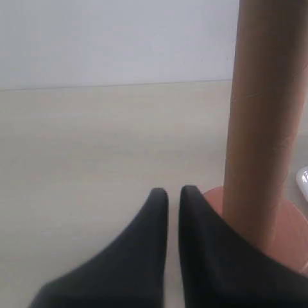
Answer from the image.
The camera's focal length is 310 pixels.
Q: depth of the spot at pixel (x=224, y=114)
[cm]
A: 55.1cm
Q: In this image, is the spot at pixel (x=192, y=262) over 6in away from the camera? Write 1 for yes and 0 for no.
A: 0
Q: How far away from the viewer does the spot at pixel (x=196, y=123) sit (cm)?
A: 53.4cm
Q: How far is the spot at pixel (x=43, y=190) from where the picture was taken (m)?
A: 0.423m
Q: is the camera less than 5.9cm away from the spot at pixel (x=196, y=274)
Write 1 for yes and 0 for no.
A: 0
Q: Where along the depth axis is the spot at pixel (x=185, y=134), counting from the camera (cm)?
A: 50.6cm
